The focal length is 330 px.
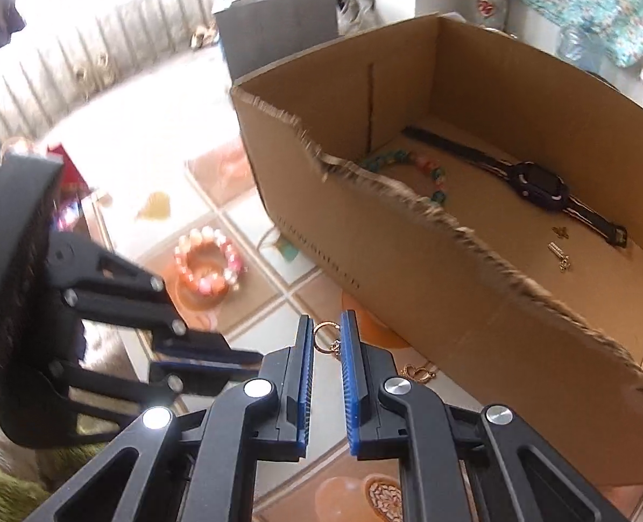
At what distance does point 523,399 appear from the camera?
126 mm

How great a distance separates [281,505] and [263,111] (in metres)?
0.204

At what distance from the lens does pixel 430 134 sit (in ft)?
0.954

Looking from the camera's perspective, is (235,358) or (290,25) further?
(290,25)

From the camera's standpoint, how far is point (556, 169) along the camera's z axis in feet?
0.771

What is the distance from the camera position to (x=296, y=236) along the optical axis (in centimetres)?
22.2

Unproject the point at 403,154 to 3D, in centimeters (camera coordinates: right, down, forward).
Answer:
(7.3, -9.4, 27.7)

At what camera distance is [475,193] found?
24.9 centimetres

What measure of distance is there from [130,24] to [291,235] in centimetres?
242.2

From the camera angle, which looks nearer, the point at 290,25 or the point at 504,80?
the point at 504,80

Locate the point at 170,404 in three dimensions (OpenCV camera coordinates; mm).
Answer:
(-78, 75, 147)

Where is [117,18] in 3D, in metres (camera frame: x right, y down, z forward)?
(-1.384, -1.600, 1.441)

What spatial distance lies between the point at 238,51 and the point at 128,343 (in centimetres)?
145.7

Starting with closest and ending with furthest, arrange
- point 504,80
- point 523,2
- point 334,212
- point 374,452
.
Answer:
point 374,452, point 334,212, point 504,80, point 523,2

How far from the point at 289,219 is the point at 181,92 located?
65.28 inches

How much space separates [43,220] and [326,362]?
6.50 inches

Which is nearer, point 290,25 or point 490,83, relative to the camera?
point 490,83

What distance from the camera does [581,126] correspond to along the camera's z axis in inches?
7.54

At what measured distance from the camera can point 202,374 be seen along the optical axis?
0.160 metres

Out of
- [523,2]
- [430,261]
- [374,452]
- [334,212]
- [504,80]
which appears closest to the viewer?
[374,452]

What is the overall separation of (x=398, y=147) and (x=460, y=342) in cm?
20.4

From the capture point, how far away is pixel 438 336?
15.5 cm

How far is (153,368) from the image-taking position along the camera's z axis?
0.482 ft
